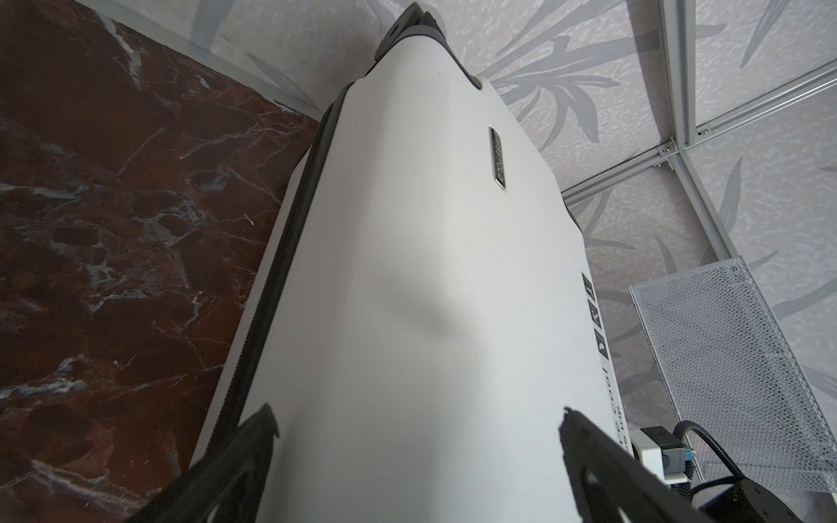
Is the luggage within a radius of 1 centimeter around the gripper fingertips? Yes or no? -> No.
